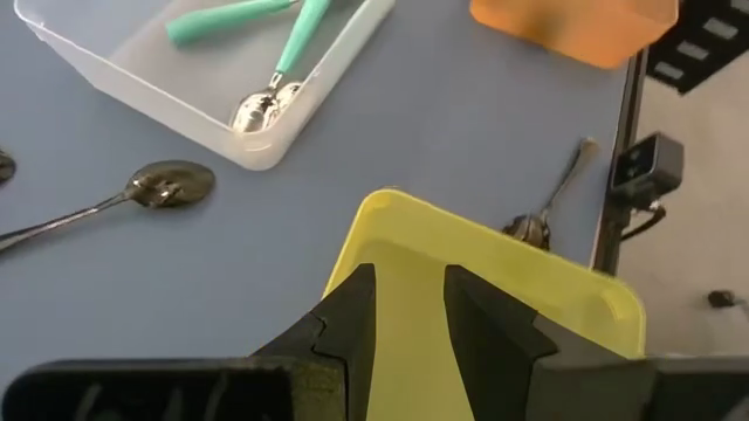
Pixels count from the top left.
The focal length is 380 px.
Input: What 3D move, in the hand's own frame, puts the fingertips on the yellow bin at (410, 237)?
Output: Go 1.3 centimetres to the right, 5.5 centimetres down and 15.7 centimetres forward.
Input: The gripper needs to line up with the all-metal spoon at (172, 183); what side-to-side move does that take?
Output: Something like 16.0 centimetres to the left.
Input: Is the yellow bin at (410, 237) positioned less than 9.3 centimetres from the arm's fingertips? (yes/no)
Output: no
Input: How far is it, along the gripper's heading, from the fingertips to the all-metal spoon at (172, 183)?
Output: The all-metal spoon at (172, 183) is 16.8 centimetres ahead.
